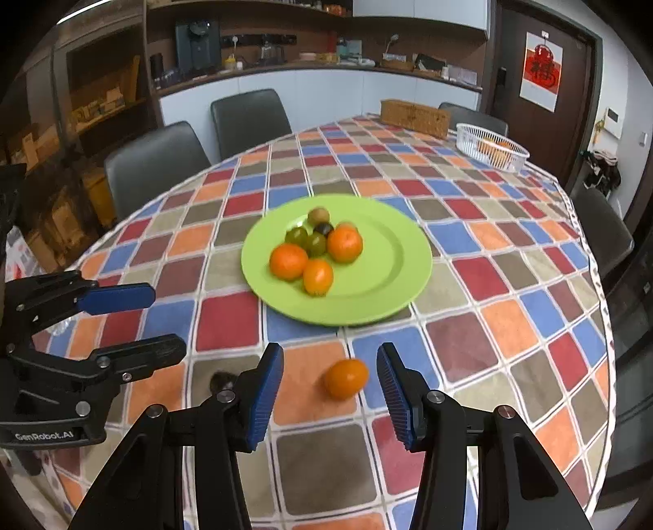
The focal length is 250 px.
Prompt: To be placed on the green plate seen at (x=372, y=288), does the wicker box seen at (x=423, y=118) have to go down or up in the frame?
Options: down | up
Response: down

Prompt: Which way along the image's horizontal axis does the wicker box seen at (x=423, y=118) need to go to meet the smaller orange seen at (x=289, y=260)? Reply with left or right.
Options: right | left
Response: left

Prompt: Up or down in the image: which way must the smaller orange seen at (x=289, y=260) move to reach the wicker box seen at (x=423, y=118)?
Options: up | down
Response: up

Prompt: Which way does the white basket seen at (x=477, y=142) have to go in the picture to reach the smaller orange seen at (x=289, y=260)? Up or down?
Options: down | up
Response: down

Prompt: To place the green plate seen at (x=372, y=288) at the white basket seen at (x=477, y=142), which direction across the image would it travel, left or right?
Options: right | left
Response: right

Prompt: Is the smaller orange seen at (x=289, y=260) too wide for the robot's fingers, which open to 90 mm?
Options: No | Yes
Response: No

